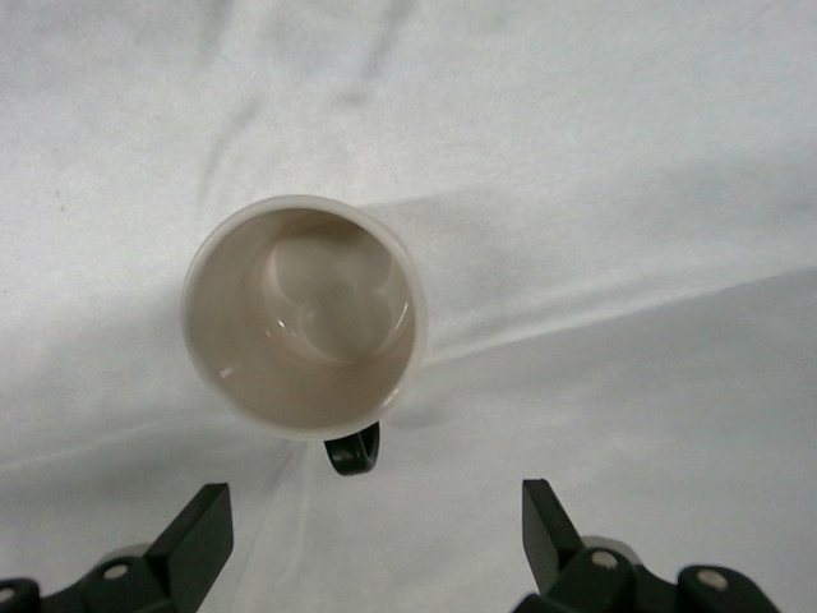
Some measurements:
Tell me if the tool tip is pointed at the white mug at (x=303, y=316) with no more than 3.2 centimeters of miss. no
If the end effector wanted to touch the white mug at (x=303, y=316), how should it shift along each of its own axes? 4.5 centimeters to the left, then 4.4 centimeters up, then 10.1 centimeters forward
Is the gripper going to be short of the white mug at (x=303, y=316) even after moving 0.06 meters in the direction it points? yes
